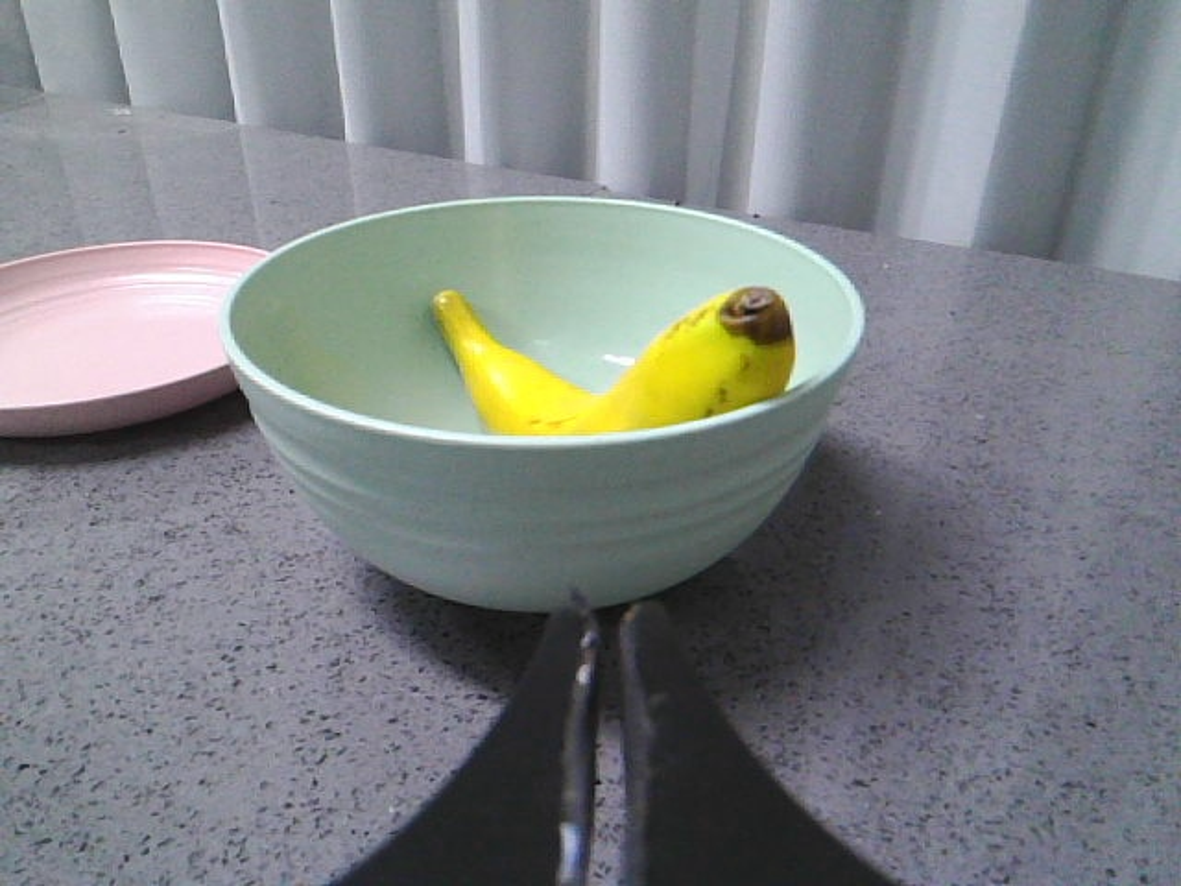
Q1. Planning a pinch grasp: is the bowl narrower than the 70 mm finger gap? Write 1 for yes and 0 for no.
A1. 0

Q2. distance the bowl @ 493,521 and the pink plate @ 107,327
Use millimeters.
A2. 349 mm

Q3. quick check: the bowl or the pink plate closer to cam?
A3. the bowl

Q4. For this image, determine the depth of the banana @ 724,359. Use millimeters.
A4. 229 mm

